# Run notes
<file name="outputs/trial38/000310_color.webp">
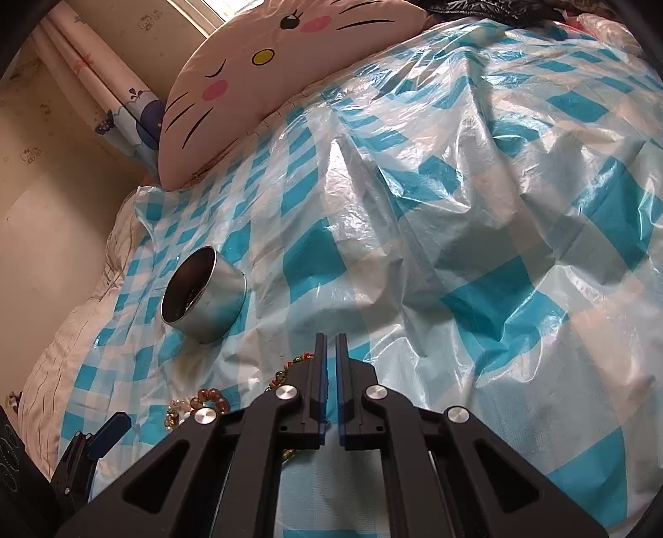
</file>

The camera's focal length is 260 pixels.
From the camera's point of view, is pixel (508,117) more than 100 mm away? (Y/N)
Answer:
Y
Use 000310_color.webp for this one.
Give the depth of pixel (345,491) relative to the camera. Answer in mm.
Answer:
79 mm
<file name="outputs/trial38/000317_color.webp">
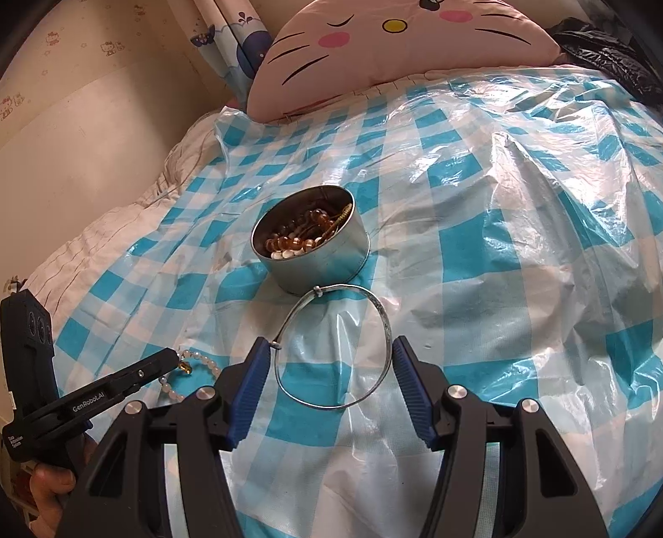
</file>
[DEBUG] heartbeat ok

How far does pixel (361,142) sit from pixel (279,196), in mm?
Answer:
187 mm
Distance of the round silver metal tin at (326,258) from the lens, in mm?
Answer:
195 mm
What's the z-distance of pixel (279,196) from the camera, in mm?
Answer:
345 mm
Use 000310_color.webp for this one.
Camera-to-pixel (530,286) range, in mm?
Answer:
108 mm
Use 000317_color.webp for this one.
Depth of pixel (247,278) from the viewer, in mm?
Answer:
260 mm
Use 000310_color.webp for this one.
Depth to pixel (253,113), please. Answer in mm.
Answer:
714 mm
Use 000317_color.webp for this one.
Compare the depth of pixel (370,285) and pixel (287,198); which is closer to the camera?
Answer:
pixel (370,285)
